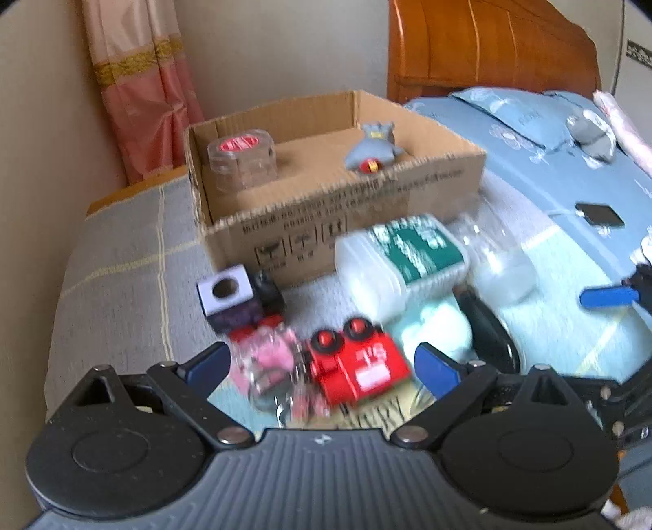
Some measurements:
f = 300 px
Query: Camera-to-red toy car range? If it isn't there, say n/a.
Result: Maybe 0.162m.
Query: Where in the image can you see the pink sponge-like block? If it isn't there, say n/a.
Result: n/a
